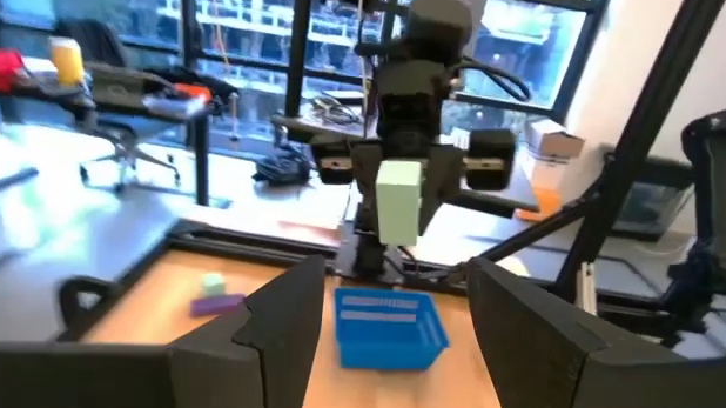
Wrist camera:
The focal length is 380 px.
**Question:** Looking at this photo, what's the depth of the spot at pixel (x=595, y=134)?
**Answer:** 3.01 metres.

**Question:** the spot at pixel (x=590, y=334) further than 0.1 metres from cam
**Answer:** No.

**Question:** depth of the spot at pixel (x=111, y=209)
**Answer:** 2.39 metres.

**Question:** The spot at pixel (x=636, y=281) is it farther from camera than the spot at pixel (x=509, y=287)?
**Answer:** Yes.

